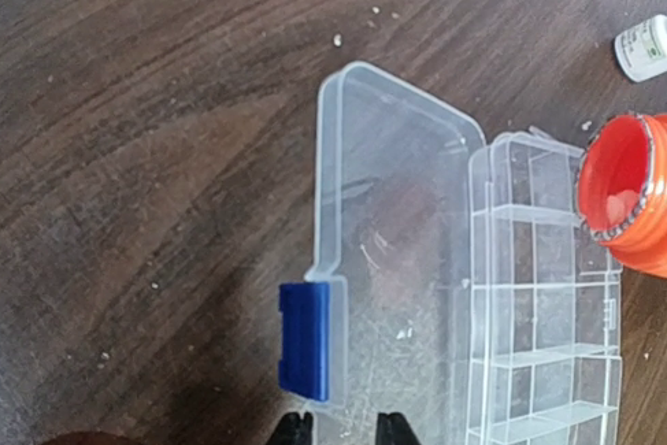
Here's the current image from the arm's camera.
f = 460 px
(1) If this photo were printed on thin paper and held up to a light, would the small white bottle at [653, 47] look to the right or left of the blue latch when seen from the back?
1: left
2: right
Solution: 1: left
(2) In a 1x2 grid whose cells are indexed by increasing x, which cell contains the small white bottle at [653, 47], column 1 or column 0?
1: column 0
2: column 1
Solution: 2: column 1
